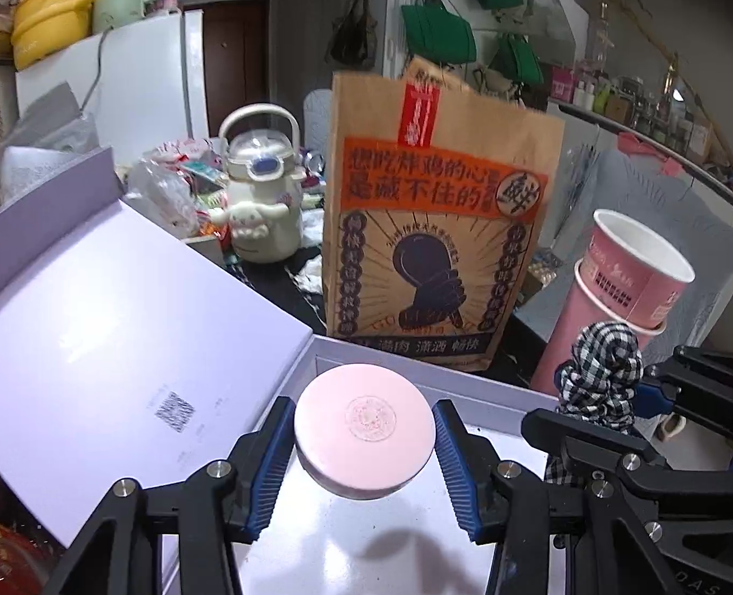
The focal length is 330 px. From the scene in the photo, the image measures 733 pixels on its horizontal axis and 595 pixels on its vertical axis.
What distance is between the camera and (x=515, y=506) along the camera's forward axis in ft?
0.196

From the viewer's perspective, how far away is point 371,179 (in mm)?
185

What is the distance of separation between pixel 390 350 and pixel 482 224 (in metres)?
0.124

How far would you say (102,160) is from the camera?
0.638 feet

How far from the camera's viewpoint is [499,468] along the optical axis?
0.241 feet

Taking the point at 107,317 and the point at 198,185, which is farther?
the point at 198,185

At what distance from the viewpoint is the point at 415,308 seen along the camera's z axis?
0.804 ft

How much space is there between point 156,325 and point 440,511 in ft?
0.762

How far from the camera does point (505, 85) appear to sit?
6.027 feet

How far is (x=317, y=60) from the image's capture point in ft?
7.146

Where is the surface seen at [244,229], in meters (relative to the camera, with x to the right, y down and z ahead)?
(-0.138, -0.079, 0.355)

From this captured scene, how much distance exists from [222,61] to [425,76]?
3.705 meters

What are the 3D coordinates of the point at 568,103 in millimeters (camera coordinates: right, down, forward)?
(951, -934, 1158)

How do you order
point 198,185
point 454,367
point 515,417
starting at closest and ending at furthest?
point 515,417 < point 454,367 < point 198,185

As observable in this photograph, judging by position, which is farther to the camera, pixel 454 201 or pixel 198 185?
pixel 198 185

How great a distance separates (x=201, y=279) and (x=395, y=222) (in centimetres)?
14.5

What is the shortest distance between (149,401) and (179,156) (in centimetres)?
61.1

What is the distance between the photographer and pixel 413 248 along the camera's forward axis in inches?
8.56

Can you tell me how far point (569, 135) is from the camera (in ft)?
3.961

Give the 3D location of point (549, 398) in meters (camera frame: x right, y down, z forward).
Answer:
(0.136, 0.072, 0.210)

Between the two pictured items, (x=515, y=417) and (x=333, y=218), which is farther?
(x=515, y=417)

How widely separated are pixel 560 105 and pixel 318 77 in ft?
6.256

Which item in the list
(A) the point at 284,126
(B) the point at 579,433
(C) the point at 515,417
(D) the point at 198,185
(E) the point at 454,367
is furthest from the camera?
(D) the point at 198,185
